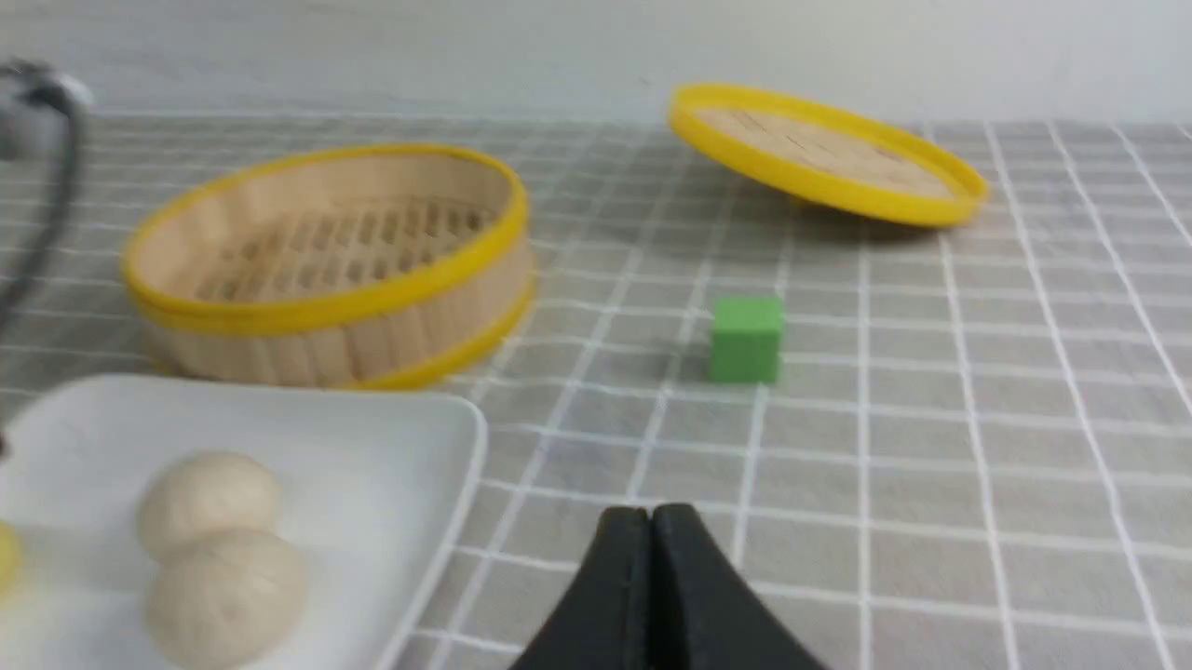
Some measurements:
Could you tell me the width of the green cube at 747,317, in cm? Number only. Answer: 3.4
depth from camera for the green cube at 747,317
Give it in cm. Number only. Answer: 42.7
